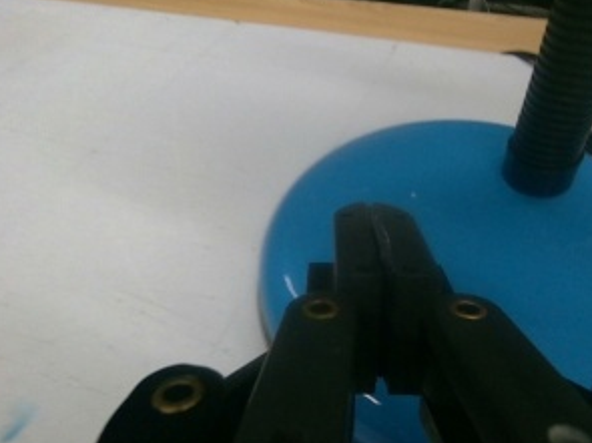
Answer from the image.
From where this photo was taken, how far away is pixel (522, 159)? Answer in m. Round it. ~0.14 m.
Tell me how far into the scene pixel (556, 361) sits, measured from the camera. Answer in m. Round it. ~0.11 m.
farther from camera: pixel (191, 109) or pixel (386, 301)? Pixel (191, 109).
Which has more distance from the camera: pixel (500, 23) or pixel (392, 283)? Pixel (500, 23).
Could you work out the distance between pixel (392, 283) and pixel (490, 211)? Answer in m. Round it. ~0.08 m.
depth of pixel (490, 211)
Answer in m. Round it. ~0.14 m.
